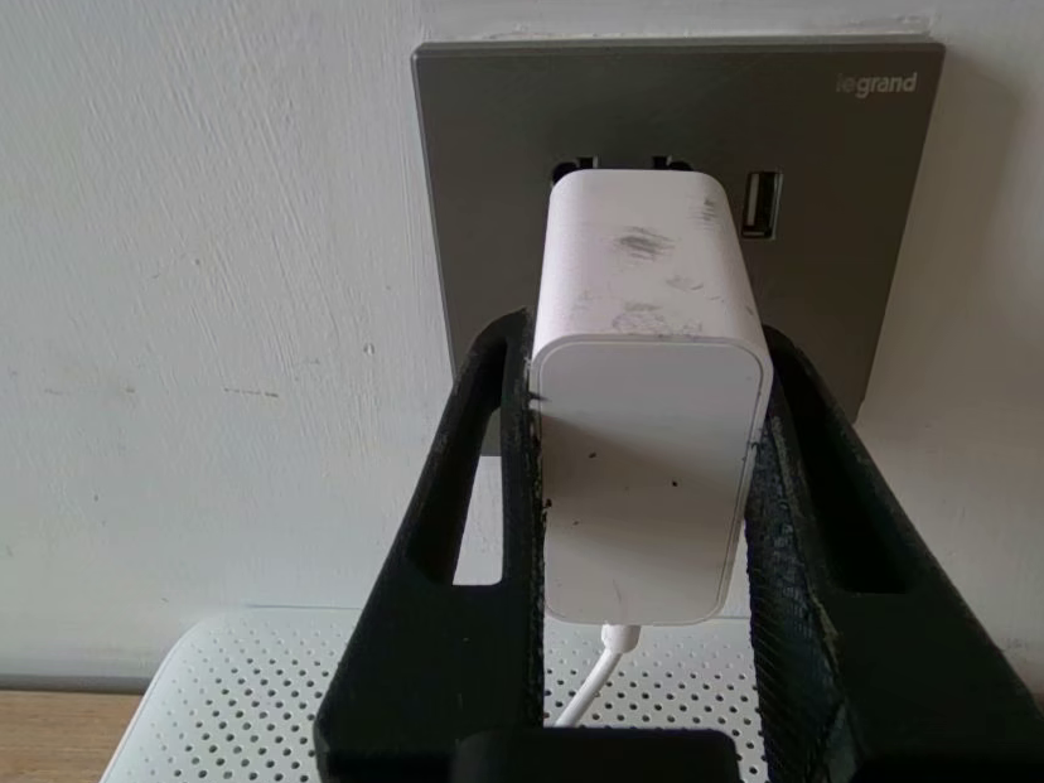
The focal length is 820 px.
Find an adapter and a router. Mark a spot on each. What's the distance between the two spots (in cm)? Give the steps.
Adapter: pixel (649, 416), depth ~ 10.4 cm
Router: pixel (260, 707), depth ~ 20.2 cm
Offset in the image plane ~ 11.6 cm
Depth offset = 20.2 - 10.4 = 9.8 cm
Straight-line distance = sqrt(offset in the image plane**2 + depth offset**2) = sqrt(11.6**2 + 9.8**2) = 15.2 cm
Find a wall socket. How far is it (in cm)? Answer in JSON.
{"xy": [676, 115], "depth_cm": 12.9}
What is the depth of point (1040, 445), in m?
0.181
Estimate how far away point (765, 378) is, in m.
0.100
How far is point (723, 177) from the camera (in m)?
0.135
